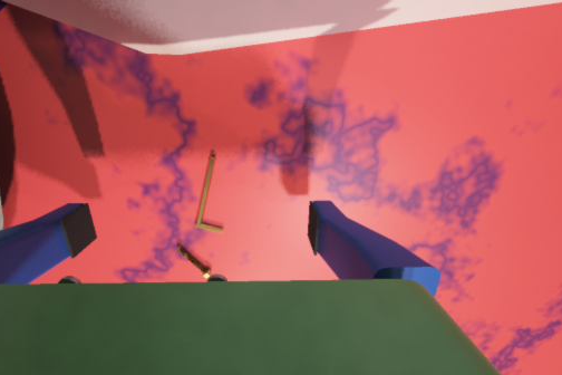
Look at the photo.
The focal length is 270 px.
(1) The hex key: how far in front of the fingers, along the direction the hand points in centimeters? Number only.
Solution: 2.2
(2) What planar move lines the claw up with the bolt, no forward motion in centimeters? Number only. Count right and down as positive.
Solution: [-1.1, 3.8]
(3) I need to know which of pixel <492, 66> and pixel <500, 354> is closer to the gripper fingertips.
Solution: pixel <492, 66>
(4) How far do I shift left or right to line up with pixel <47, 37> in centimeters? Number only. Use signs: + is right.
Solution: -6.5
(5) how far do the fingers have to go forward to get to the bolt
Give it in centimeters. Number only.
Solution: 2.1
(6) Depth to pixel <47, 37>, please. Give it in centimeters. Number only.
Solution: 11.6
